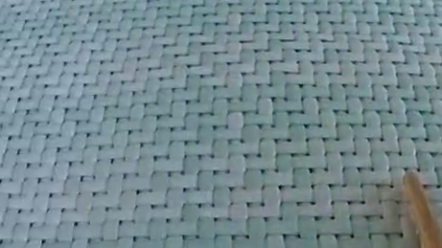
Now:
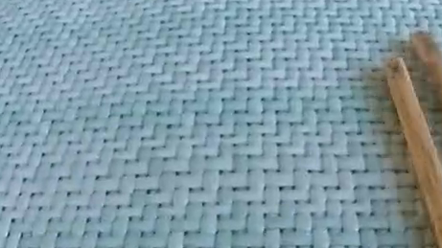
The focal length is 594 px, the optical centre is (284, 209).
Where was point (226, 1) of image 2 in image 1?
[271, 73]
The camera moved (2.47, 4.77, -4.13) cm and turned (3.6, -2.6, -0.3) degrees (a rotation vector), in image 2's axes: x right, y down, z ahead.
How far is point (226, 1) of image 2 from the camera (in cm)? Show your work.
In image 1: (271, 73)
Lens distortion: too large to triangulate
Estimated depth: about 20.4 cm
